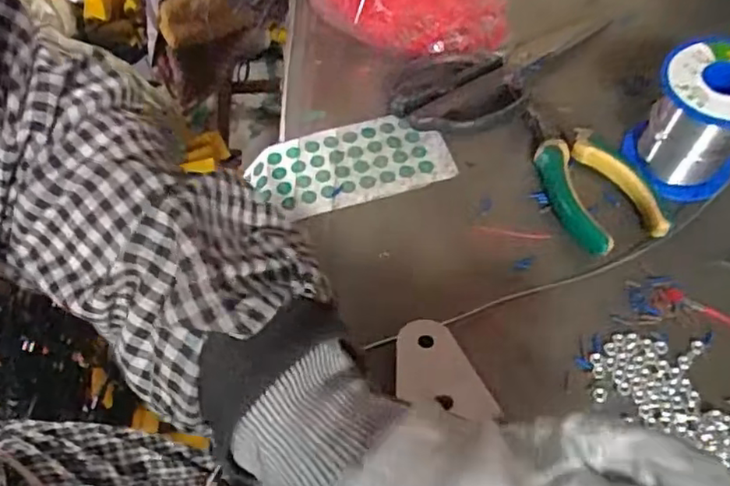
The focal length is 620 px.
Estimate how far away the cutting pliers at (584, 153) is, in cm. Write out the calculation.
Edge pixels: (547, 105), (652, 239)
Physical span across the line of sight ≈ 10.0 cm
Span in pixels = √((652 - 547)² + (239 - 105)²) = 170 px
Distance = focal length × physical span / span in pixels = 620 × 10.0 / 170 = 36.5 cm
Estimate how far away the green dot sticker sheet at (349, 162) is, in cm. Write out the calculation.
Edge pixels: (255, 189), (444, 139)
Physical span across the line of sight ≈ 12.3 cm
Span in pixels = √((444 - 255)² + (189 - 139)²) = 196 px
Distance = focal length × physical span / span in pixels = 620 × 12.3 / 196 = 38.9 cm
